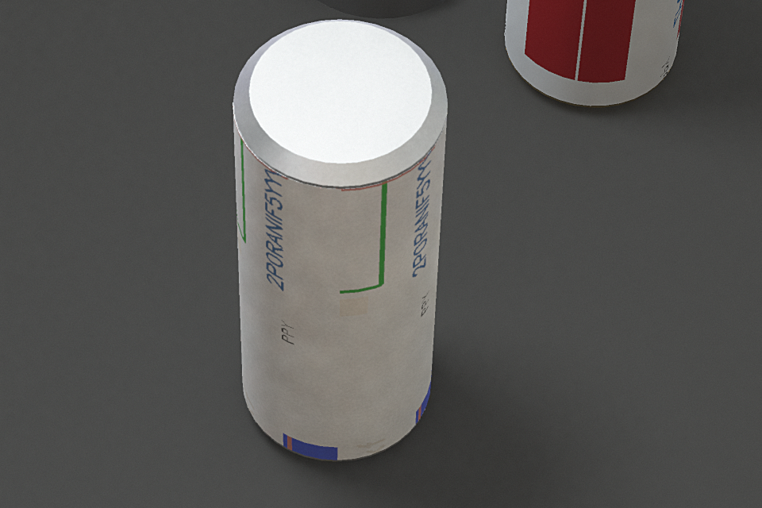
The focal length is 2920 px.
[request] What distance separates the spot at <736, 432> from the can at <338, 235>? I need it in cm. Leave out the unit.
[reply] 15.8
[request] Could you estimate how far the can at <338, 235> is from the camera? I need it in cm. Leave out the unit.
[reply] 72.4
[request] Estimate how far from the lens the spot at <228, 154> is. I need it in cm. Leave out the unit.
[reply] 87.8
[request] Please compute the straight-line distance between the spot at <432, 196> and the spot at <537, 88>. I need it in cm. Leave out the unit.
[reply] 16.1
[request] From where this photo was taken, how far away is the spot at <537, 88>? I need it in cm. Leave out the unit.
[reply] 88.8
[request] Camera-to-spot at <432, 196> range? I need it in cm. Leave out the unit.
[reply] 73.5
[request] Depth to the spot at <736, 432>, please. I need it in cm. Leave out the unit.
[reply] 82.3
[request] Let me check the distance from the spot at <271, 229> to the spot at <463, 379>. I need it in cm. Leave out the unit.
[reply] 11.9
